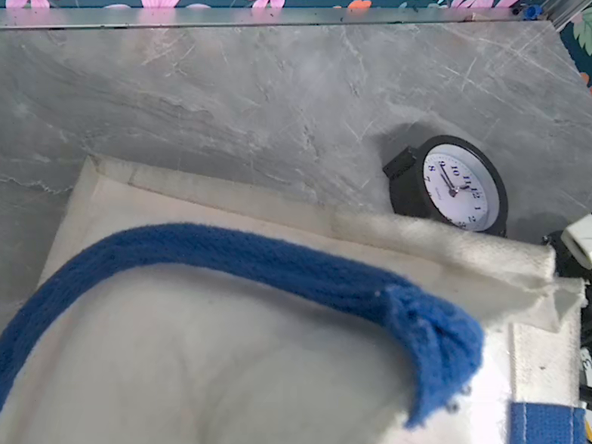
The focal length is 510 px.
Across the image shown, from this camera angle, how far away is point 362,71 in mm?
568

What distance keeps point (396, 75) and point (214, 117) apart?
237 millimetres

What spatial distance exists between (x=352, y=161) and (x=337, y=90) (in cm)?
8.0

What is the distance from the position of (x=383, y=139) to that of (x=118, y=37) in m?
0.283

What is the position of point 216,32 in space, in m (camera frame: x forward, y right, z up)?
(0.500, -0.083, 0.179)

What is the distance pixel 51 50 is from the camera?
0.416 metres

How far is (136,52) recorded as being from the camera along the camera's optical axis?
1.479 feet

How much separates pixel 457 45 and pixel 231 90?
12.58 inches

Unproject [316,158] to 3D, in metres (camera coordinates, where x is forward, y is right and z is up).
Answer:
(0.495, 0.016, 0.058)

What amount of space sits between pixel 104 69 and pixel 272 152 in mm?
168

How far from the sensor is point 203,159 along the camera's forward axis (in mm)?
439

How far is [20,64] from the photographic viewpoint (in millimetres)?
399

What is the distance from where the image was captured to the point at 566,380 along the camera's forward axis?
24.9 cm

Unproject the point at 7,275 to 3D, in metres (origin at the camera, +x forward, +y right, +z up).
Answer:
(0.336, -0.206, -0.035)

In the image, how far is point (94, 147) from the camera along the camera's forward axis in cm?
39.9

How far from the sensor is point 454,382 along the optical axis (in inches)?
3.88

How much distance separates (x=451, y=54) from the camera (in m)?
0.640
